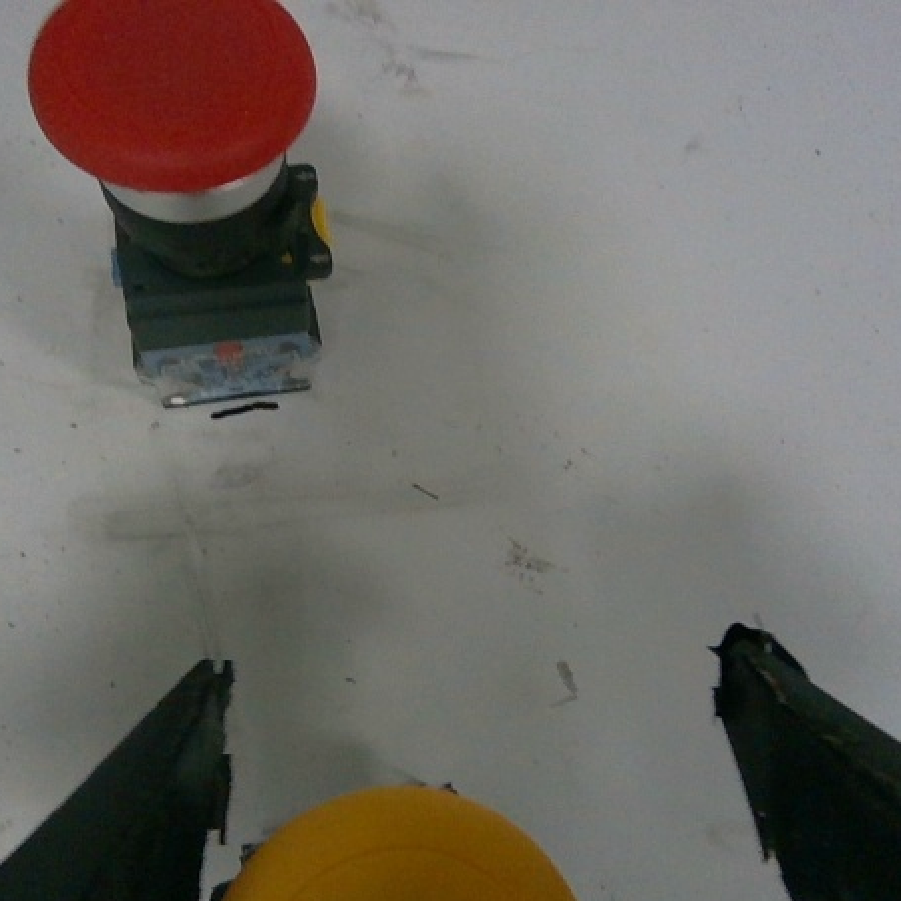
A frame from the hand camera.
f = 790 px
1. If the yellow button near [404, 870] slid steadily rightward across the picture while the red button near [162, 94] stayed put, would their side-to-side gap shrink at first? Format: JSON
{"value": "no"}
2. If this shot were displayed mirrored, like a selfie preview, is the yellow button near [404, 870] on the right or left of the red button near [162, 94]? Format: JSON
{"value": "left"}
3. In top-left-origin pixel coordinates, is the y of the red button near [162, 94] minus the y of the yellow button near [404, 870] positive or negative? Format: JSON
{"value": "negative"}
